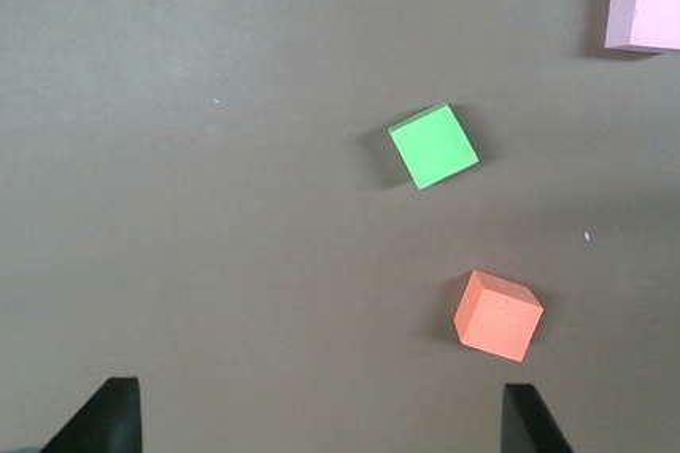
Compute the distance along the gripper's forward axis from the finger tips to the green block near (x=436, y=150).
About 0.404 m.
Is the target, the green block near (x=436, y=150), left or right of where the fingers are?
Right.
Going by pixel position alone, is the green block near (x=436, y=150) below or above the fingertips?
Above.
